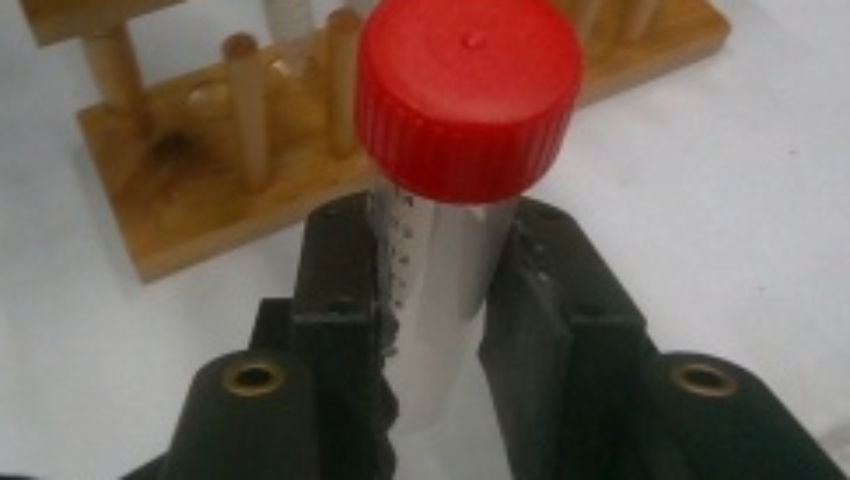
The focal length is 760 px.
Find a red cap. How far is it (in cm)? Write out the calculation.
Position in the image: (470, 54)
Edge pixels: (358, 87), (578, 87)
Apparent size = 578 - 358 = 220 px
Actual size: about 1.6 cm
Depth = focal length * actual size / apparent size = 760 * 1.6 / 220 = 5.5 cm
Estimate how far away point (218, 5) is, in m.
0.32
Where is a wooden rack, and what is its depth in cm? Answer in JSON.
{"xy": [197, 141], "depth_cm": 25.6}
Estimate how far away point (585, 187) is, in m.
0.27
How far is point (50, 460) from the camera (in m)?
0.21
